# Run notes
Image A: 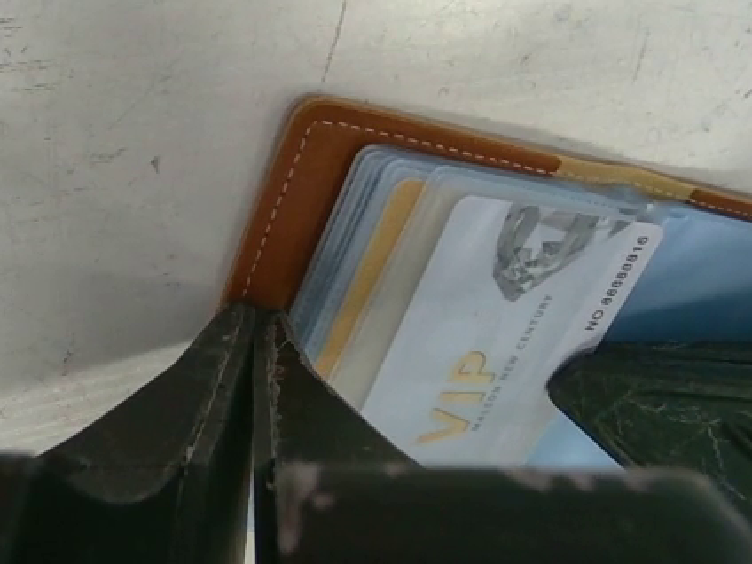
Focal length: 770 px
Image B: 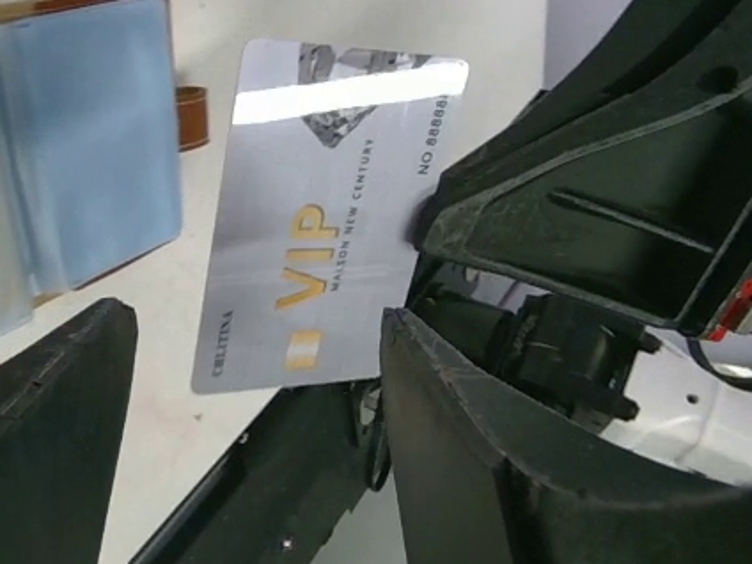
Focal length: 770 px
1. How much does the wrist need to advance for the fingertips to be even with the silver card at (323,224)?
about 2.8 cm
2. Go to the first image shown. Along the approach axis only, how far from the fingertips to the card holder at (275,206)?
about 1.2 cm
